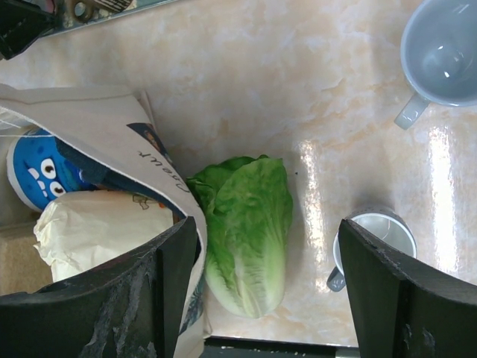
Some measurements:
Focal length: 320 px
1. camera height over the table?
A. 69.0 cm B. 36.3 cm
B.
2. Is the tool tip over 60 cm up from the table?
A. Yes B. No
B.
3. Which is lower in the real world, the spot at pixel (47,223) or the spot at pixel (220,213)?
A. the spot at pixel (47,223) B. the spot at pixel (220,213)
B.
